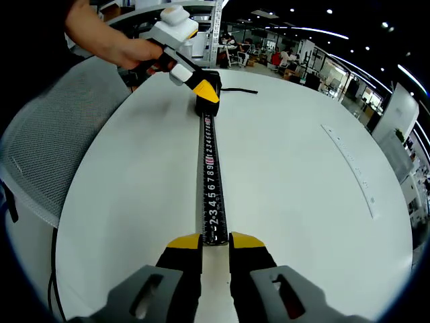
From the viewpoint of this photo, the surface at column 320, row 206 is 16.5 centimetres away.
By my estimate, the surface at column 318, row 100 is 49.2 centimetres from the camera.
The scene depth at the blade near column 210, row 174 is 16.9 centimetres.
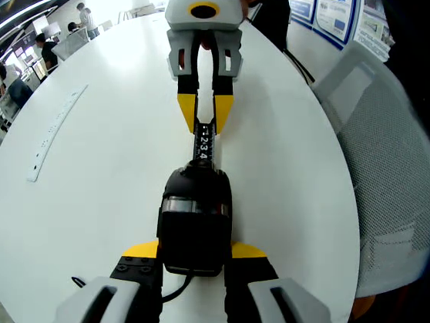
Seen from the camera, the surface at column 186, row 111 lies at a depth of 17.2 centimetres.
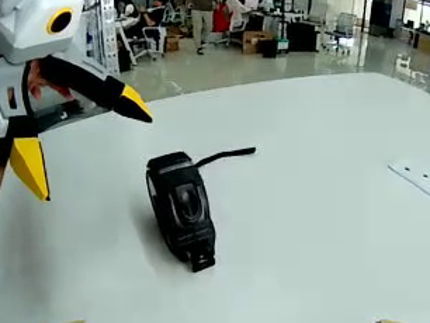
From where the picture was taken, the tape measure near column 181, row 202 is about 24.8 centimetres away.
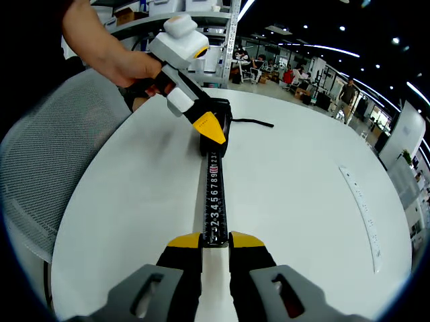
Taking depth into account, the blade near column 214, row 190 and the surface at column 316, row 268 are 17.7 centimetres apart.
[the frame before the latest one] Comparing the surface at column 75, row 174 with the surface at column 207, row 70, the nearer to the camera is the surface at column 75, row 174.
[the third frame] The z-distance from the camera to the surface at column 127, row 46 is 385.5 centimetres.
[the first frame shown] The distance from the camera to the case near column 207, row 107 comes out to 24.8 centimetres.
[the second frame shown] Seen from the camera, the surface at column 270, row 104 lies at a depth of 26.3 centimetres.
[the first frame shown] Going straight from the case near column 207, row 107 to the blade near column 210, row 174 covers 14.3 centimetres.
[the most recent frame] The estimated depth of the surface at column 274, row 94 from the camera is 334.9 centimetres.
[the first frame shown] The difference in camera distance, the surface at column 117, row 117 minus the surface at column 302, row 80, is -309.8 centimetres.
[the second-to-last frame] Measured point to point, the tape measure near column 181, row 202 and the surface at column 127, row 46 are 415.1 centimetres apart.
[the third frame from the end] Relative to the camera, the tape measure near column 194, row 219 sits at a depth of 8.5 centimetres.
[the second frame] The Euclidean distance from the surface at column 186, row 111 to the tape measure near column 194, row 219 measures 12.5 centimetres.
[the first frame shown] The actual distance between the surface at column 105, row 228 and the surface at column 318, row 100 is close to 81.0 centimetres.
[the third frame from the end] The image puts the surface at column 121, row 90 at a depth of 28.1 centimetres.
